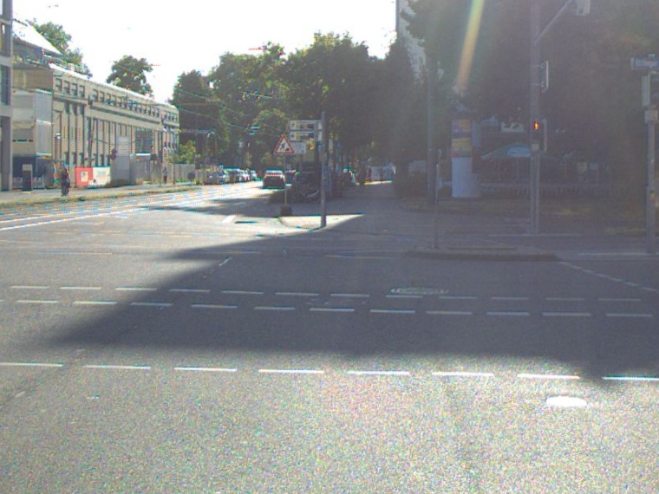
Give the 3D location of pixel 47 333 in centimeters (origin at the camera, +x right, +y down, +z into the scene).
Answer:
(-271, 78, 1380)

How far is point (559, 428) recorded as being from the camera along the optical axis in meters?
8.97

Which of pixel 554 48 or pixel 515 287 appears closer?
pixel 515 287

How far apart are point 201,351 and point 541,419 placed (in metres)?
4.18

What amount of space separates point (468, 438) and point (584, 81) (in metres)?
36.4

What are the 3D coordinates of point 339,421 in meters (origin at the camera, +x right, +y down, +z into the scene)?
(0.07, 1.08, 9.19)

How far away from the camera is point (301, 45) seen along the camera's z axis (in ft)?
255

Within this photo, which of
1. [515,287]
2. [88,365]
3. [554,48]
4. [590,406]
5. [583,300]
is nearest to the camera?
[590,406]

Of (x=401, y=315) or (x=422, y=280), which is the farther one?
(x=422, y=280)

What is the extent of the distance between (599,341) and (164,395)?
208 inches

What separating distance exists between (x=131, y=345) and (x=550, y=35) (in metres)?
33.4

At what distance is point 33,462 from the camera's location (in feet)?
25.5

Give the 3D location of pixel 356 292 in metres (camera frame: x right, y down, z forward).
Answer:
(0.36, 0.57, 18.50)

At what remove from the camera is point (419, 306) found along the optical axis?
1704 centimetres

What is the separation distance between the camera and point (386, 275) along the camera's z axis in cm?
2119

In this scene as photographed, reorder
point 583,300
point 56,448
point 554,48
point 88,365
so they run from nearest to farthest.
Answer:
point 56,448 → point 88,365 → point 583,300 → point 554,48

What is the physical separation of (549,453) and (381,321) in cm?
708

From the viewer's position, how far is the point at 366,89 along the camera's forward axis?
75.6m

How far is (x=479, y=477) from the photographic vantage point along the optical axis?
7437 millimetres

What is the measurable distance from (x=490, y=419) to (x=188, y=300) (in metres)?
8.39

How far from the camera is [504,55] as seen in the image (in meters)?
48.9

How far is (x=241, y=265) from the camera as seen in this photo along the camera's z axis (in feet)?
74.8

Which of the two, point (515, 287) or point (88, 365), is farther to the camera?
point (515, 287)
